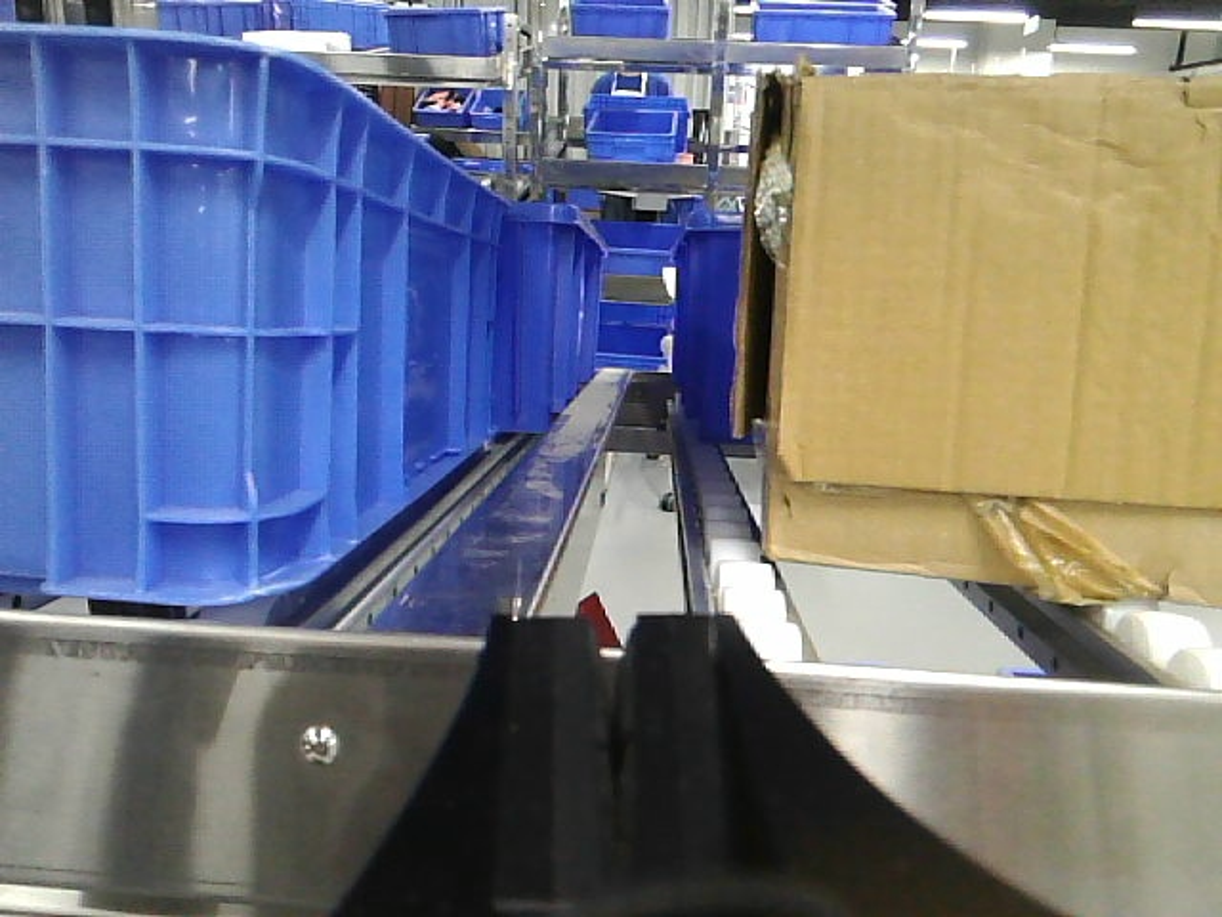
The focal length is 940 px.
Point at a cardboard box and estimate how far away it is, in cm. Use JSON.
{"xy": [986, 319], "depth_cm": 36.2}
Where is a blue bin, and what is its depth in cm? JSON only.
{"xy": [249, 291], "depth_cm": 27.8}
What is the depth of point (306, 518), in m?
0.316
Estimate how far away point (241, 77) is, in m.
0.262
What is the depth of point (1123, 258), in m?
0.352
